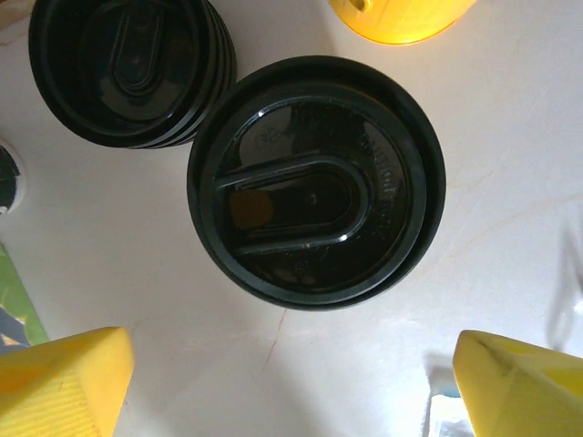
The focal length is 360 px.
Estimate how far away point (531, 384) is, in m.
0.066
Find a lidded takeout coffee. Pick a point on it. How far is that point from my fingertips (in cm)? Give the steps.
Where the fingertips would meet: at (294, 346), depth ≈ 9.4 cm
Lidded takeout coffee: at (316, 182), depth ≈ 11.3 cm
Forward = object depth - fingertip depth = 11.3 - 9.4 = 1.9 cm
Right of the fingertips ≈ 0.7 cm
Down from the fingertips ≈ -4.5 cm
Distance = sqrt(forward^2 + right^2 + down^2) = sqrt(1.9^2 + 0.7^2 + (-4.5)^2) = 4.9 cm
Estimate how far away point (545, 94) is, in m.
0.206
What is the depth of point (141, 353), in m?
0.278
